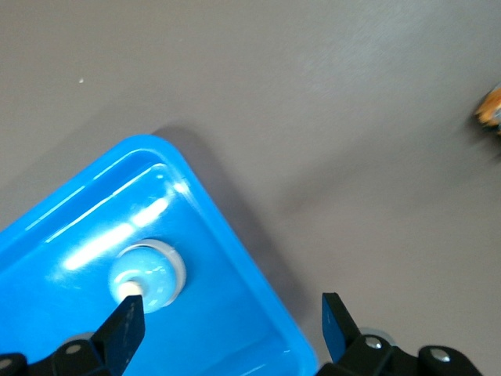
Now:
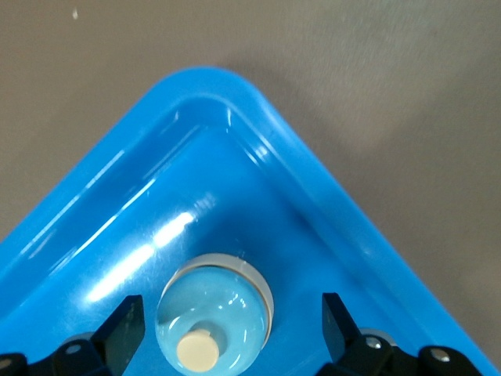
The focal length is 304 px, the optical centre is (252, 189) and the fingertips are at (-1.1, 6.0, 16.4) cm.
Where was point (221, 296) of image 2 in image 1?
[150, 265]
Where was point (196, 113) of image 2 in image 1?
[145, 157]
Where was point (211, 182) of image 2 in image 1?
[153, 197]
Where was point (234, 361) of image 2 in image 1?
[152, 301]
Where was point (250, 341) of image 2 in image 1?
[163, 292]
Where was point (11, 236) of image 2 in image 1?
[18, 221]
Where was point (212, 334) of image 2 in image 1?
[140, 285]
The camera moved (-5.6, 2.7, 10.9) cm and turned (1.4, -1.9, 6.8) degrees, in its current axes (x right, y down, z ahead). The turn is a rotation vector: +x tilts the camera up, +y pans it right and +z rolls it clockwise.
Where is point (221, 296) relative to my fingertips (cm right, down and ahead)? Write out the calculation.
Match in image 1: (150, 265)
Lens distortion: small
With the camera's turn undone = (150, 265) rotated by (-1.4, 1.9, -6.8) degrees = (170, 283)
Disparity in x = 170 - 221 = -51 px
Pixels from centre = 170 - 252 = -82 px
Depth = (focal length * move right - pixels from centre * move ahead) / disparity = (304 * (-5.6) - (-82) * 10.9) / (-51) = (-1702.4 - (-893.8)) / (-51) = -808.6 / (-51) = 15.9 cm
Right of the camera = (x - centre x) * depth / focal length = (221 - 252) * 15.9 / 304 = -1.6 cm
Down from the camera = (y - centre y) * depth / focal length = (296 - 189) * 15.9 / 304 = 5.6 cm
Offset = (right, down, depth) - fingertips = (-1.6, 5.6, 15.9) - (-1.1, 6.0, 16.4) = (-0.5, -0.4, -0.5) cm
Between the fingers? yes
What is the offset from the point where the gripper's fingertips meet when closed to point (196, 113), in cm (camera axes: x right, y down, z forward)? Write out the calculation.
Match in image 1: (145, 157)
Lens distortion: small
With the camera's turn undone = (145, 157) rotated by (-1.4, 1.9, -6.8) degrees = (154, 177)
Disparity in y = 177 - 113 = 64 px
Pixels from centre = 177 - 189 = -12 px
Depth = (focal length * move down - pixels from centre * move ahead) / disparity = (304 * 2.7 - (-12) * 10.9) / 64 = (820.8 - (-130.8)) / 64 = 951.6 / 64 = 14.9 cm
Right of the camera = (x - centre x) * depth / focal length = (196 - 252) * 14.9 / 304 = -2.7 cm
Down from the camera = (y - centre y) * depth / focal length = (113 - 189) * 14.9 / 304 = -3.7 cm
Offset = (right, down, depth) - fingertips = (-2.7, -3.7, 14.9) - (-1.1, 6.0, 16.4) = (-1.6, -9.7, -1.5) cm
Between the fingers? no
